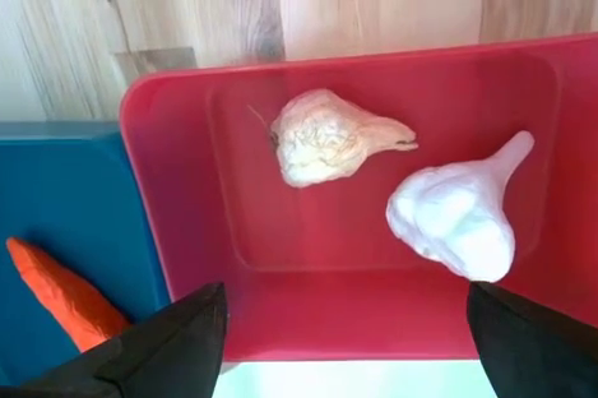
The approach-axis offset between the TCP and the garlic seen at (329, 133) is 2.9 in.
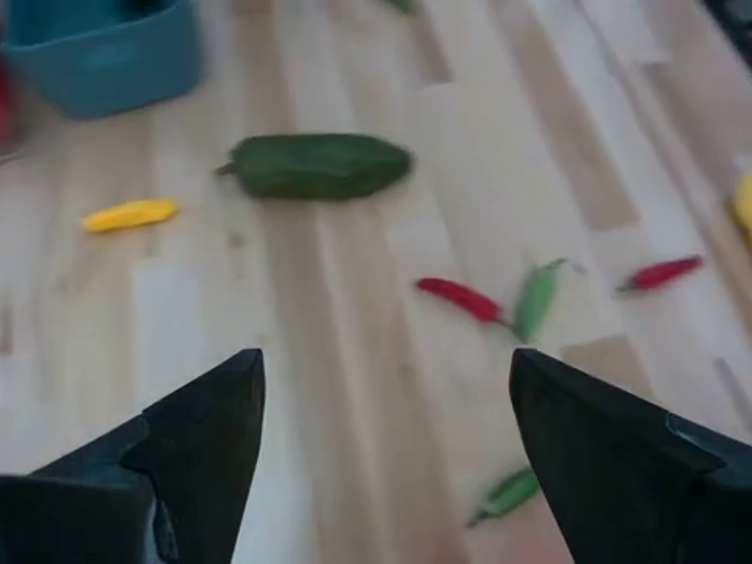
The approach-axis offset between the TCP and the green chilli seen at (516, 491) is 4.9 in.
